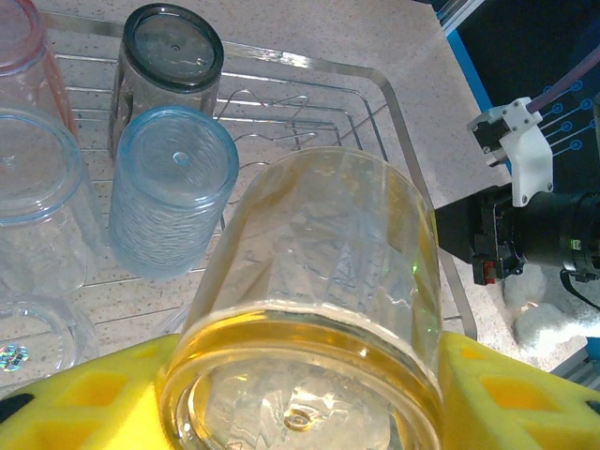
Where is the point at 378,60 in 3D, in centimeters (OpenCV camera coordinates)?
(12.9, -27.0, 59.8)

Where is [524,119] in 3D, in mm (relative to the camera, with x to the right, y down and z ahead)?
(157, -73, 252)

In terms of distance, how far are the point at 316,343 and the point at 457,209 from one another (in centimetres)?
27.6

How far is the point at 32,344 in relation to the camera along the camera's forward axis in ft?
0.901

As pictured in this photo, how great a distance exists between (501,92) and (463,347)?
2.618ft

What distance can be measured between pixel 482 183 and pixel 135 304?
22.10 inches

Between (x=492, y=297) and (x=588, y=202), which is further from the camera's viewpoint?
(x=492, y=297)

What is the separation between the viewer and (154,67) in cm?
21.4

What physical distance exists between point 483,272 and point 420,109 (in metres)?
0.401

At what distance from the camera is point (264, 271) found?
2.83 inches

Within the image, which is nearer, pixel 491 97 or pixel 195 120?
pixel 195 120

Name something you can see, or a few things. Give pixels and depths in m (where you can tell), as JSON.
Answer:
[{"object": "bluish clear cup", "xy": [173, 202]}, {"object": "smoky grey cup", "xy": [173, 61], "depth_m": 0.219}, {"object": "pink cup", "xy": [23, 37], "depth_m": 0.185}]

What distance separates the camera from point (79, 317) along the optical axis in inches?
11.58

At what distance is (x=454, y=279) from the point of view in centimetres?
49.2

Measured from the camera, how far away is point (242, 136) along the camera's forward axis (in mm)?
420

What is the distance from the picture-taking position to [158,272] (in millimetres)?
287

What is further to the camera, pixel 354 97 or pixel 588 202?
pixel 354 97

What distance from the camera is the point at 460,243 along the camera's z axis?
309mm
